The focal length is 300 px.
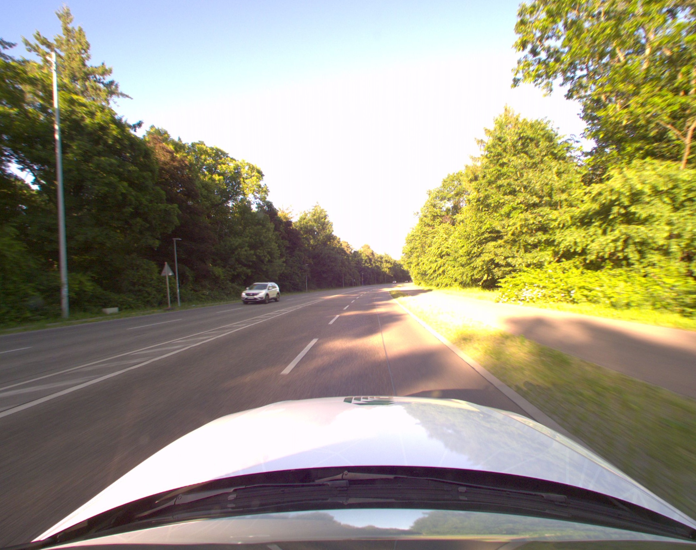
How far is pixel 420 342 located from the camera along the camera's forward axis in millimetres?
7417

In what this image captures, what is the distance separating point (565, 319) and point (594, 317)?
2.99ft

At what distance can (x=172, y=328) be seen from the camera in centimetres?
1107

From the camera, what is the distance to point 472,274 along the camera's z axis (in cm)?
2570

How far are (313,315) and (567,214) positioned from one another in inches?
511

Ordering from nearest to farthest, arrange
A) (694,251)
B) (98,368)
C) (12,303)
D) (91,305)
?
1. (98,368)
2. (694,251)
3. (12,303)
4. (91,305)

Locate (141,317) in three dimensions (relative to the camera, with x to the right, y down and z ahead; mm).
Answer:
(-10078, 2056, 15513)

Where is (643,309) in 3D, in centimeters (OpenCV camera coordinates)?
(919, 106, 889)

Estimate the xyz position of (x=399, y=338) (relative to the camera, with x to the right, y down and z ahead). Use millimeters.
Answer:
(1407, 1671, 8054)

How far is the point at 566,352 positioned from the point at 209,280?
30977mm

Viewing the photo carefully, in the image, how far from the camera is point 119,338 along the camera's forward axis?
9.18m

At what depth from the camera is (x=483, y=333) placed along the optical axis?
8007 mm

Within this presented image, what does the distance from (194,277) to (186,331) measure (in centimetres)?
2107

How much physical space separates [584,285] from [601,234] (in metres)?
2.67

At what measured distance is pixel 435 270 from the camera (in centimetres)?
4187

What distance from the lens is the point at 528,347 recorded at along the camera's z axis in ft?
19.4

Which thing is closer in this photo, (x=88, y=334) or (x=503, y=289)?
(x=88, y=334)

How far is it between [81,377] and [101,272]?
63.9 feet

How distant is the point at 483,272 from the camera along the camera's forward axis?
22387mm

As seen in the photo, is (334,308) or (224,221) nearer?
(334,308)

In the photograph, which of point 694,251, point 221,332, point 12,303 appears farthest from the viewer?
point 12,303

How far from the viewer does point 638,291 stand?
9.92 meters

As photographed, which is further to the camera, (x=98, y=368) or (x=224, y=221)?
(x=224, y=221)
